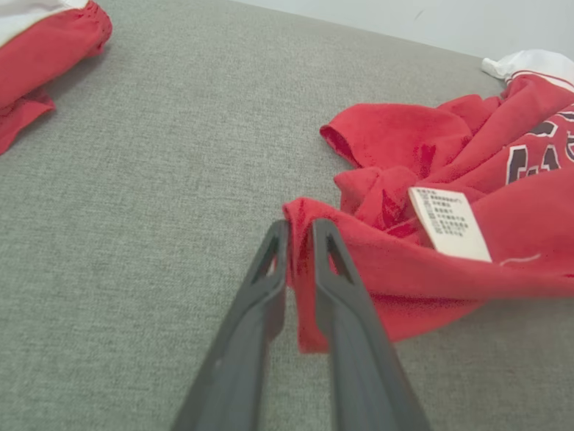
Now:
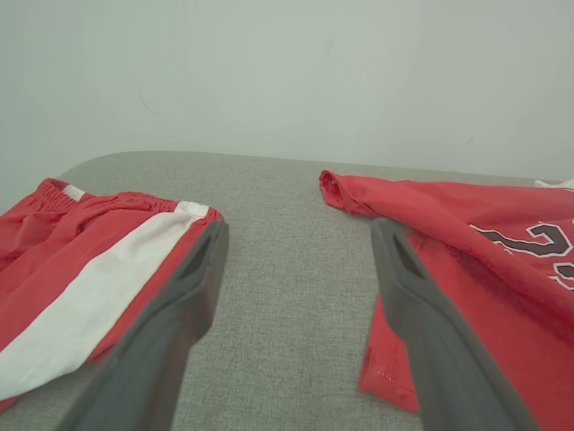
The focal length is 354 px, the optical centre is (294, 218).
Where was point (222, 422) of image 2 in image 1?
[84, 216]
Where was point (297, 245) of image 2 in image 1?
[202, 63]
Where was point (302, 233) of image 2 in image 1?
[211, 54]
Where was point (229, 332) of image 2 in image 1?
[105, 134]
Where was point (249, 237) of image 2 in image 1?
[145, 51]
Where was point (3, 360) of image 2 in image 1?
out of view
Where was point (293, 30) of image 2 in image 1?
out of view
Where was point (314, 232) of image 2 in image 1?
[225, 55]
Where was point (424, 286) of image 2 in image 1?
on the gripper
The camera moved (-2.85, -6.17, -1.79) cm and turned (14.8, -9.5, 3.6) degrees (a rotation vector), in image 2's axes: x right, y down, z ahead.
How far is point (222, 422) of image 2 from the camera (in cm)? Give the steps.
In image 1: (84, 216)
Lens distortion: small
With the camera's turn undone = (84, 216) rotated by (-14.8, 9.5, -3.6) degrees = (154, 317)
Parallax in y = 317 - 422 = -105 px
Pixels from centre = 317 - 218 = 99 px
Depth = (focal length * move down - pixels from centre * move ahead) / parallax = (354 * (-6.17) - 99 * (-1.79)) / (-105) = (-2184.18 - (-177.21)) / (-105) = -2006.97 / (-105) = 19.1 cm
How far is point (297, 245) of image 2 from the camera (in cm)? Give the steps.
In image 1: (202, 63)
Lens distortion: small
With the camera's turn undone = (202, 63) rotated by (-14.8, 9.5, -3.6) degrees = (261, 169)
Parallax in y = 169 - 245 = -76 px
Pixels from centre = 169 - 218 = -49 px
Depth = (focal length * move down - pixels from centre * move ahead) / parallax = (354 * (-6.17) - (-49) * (-1.79)) / (-76) = (-2184.18 - 87.71) / (-76) = -2271.89 / (-76) = 29.9 cm
